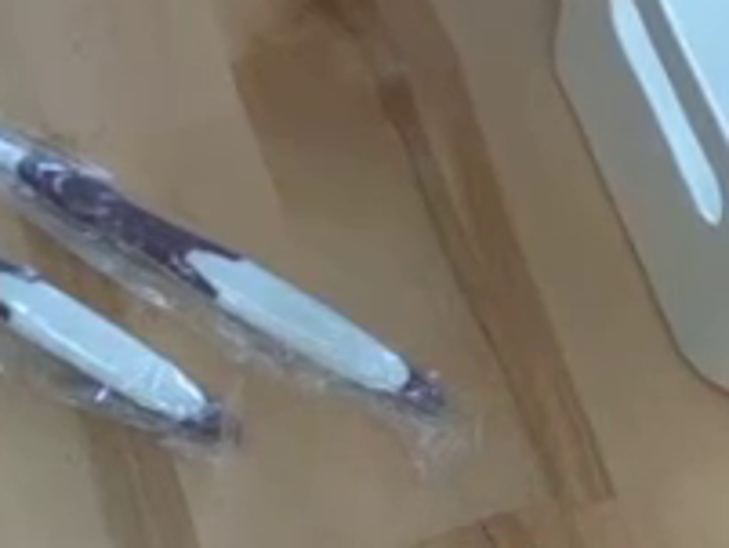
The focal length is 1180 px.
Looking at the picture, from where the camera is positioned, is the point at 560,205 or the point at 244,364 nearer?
the point at 244,364

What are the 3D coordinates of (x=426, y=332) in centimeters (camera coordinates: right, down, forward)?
(1.6, 1.5, 29.8)

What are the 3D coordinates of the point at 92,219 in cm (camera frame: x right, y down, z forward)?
(-6.7, -1.3, 29.8)

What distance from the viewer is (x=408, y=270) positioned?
0.303m

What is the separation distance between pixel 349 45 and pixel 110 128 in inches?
2.65

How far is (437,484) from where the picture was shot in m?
0.283

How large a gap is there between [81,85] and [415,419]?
123 mm

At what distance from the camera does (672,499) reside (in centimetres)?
28.6

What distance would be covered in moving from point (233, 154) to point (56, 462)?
9.1cm

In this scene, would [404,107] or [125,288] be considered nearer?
[125,288]

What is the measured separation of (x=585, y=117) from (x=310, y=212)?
0.076 meters

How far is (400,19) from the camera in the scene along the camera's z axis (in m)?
0.330

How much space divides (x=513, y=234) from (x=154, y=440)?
10.6 cm

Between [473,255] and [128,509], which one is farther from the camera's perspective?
[473,255]

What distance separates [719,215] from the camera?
0.250 m

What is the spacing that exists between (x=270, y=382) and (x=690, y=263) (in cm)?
10.4

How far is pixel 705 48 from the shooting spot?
1.076 ft

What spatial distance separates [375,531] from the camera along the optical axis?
10.94 inches

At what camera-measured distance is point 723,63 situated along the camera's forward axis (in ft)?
1.072

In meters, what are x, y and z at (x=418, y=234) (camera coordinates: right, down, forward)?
(0.014, -0.010, 0.307)

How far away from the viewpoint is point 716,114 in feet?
0.779
